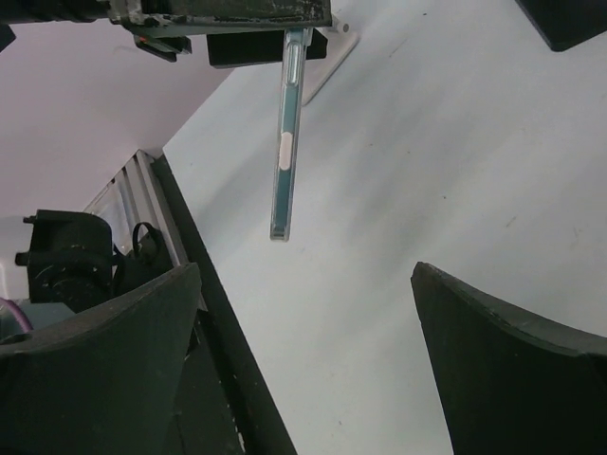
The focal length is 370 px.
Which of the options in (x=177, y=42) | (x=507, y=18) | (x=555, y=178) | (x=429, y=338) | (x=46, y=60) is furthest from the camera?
(x=46, y=60)

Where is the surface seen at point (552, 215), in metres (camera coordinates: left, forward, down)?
(-0.169, 0.253, -0.010)

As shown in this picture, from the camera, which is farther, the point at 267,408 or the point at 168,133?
the point at 168,133

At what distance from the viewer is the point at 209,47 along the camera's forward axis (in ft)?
0.798

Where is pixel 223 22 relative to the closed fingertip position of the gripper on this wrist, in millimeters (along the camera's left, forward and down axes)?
(34, 5, -105)

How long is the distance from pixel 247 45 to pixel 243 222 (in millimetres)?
217

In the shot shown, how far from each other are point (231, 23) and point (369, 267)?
0.704 ft

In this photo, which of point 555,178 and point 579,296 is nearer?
point 579,296

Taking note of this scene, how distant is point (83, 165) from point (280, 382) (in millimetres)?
520

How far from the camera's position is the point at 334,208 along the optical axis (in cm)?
36.1

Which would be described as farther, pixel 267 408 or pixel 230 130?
pixel 230 130

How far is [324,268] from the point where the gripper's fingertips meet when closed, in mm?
189

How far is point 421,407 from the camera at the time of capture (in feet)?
0.816

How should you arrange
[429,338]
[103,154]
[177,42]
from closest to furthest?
[429,338], [177,42], [103,154]

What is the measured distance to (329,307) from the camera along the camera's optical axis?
0.318 m

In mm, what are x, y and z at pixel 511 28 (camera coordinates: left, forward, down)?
(-186, 334, -184)

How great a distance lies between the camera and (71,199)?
640 mm

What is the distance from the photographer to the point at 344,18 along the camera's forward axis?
480 millimetres

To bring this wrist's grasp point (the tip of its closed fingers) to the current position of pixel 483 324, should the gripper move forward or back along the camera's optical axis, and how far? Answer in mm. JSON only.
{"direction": "back", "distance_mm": 58}

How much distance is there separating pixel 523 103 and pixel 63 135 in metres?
0.622

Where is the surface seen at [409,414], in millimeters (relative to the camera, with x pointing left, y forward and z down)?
(-69, 251, 126)

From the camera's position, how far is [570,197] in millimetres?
252

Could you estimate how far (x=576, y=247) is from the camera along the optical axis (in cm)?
23.8

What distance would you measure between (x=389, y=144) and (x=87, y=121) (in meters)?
0.485

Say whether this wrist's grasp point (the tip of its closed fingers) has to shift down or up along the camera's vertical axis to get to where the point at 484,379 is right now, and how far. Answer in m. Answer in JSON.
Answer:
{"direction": "down", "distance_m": 0.020}

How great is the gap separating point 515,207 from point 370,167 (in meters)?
0.134

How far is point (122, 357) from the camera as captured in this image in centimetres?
9.0
